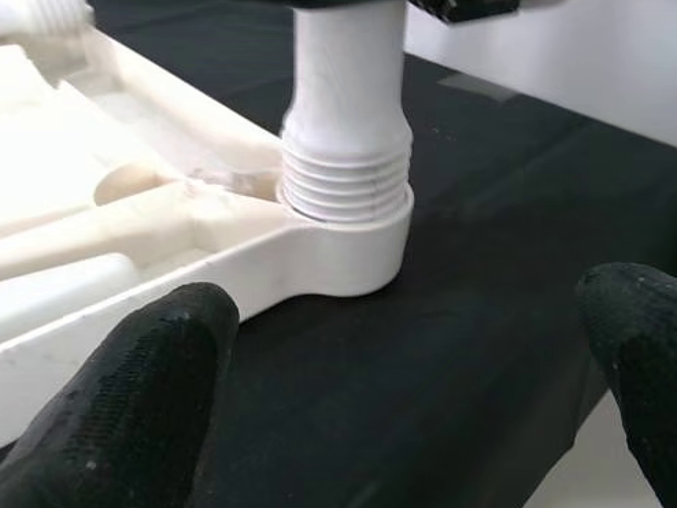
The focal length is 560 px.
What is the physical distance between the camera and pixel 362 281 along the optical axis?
10.11 inches

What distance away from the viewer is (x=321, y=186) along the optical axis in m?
0.22

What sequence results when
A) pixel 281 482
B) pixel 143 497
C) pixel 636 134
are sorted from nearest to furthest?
1. pixel 143 497
2. pixel 281 482
3. pixel 636 134

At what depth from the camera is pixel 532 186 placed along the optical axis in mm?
367

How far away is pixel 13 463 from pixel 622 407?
81 millimetres

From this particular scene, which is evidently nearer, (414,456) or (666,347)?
(666,347)

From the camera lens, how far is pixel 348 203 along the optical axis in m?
0.23

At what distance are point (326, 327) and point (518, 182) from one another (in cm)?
19.1

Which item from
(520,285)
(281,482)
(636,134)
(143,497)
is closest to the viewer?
(143,497)

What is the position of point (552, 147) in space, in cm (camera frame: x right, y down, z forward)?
(16.4, -8.2, 41.4)

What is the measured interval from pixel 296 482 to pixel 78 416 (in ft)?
0.49

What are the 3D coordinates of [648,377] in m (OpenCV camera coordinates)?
(0.044, 0.017, 0.076)

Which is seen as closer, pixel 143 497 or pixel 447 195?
pixel 143 497

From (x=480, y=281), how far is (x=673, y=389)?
0.706 ft

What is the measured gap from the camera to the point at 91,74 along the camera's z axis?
40.7cm

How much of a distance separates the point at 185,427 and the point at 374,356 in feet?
0.56

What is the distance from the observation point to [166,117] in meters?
0.37

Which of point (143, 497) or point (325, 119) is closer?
point (143, 497)

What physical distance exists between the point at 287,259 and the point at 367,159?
5.7cm

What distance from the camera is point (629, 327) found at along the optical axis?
81 millimetres

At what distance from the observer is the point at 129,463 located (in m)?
0.06

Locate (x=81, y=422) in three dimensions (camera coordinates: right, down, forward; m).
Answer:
(-0.029, 0.019, 0.065)

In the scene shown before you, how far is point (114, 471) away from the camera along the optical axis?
63 mm
